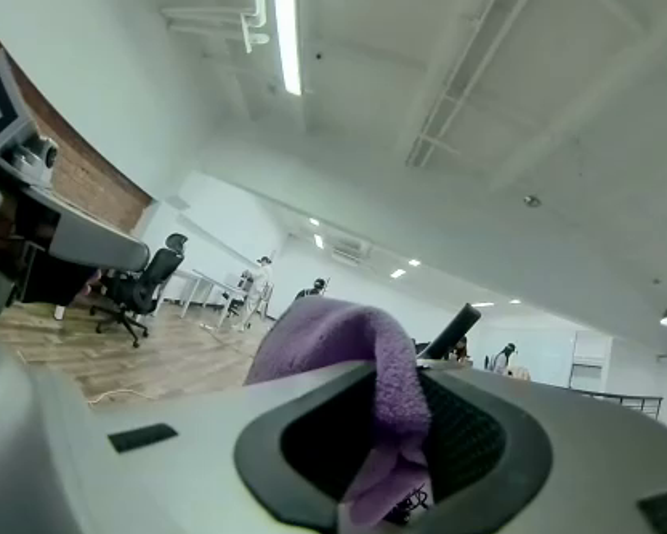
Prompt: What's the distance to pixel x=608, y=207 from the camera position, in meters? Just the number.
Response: 1.85

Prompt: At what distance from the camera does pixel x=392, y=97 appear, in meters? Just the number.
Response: 2.28

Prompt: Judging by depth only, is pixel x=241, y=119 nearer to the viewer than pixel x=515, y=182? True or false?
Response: false

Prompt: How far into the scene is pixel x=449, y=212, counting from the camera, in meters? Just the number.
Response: 3.00

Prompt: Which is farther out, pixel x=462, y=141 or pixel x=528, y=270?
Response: pixel x=528, y=270

